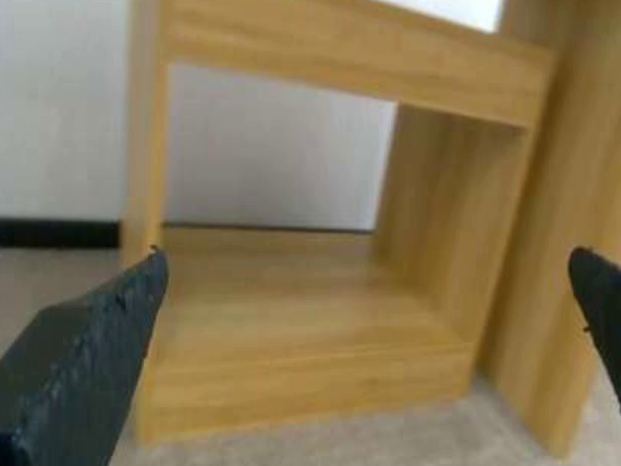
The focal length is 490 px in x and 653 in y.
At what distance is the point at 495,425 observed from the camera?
0.815 metres

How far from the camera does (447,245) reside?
2.905ft

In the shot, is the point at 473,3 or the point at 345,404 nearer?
the point at 345,404

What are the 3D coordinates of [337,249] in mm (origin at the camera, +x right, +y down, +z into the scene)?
(61, 27, 1060)

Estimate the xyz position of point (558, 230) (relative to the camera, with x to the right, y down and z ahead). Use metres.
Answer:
(0.402, -0.003, 0.770)

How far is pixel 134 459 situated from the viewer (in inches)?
24.96

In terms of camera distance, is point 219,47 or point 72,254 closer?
point 219,47

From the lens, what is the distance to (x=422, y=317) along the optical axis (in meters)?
0.888

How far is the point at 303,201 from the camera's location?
116.5cm

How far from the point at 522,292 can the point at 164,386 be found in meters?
0.599

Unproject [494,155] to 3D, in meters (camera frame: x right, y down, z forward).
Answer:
(0.300, -0.094, 0.784)

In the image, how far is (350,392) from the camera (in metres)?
0.764

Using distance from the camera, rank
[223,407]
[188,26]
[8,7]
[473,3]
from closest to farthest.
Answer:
[188,26], [223,407], [8,7], [473,3]

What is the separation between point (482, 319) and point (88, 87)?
0.782 metres

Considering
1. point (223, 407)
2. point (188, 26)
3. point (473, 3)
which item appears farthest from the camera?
point (473, 3)

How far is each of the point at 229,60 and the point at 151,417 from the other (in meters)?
0.360

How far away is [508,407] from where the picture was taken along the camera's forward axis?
2.831ft

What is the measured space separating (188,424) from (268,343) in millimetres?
141

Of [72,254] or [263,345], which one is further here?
[72,254]

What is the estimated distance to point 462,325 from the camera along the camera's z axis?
2.777 ft

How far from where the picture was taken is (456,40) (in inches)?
25.90

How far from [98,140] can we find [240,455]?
0.566m

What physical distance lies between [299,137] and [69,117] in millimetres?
461
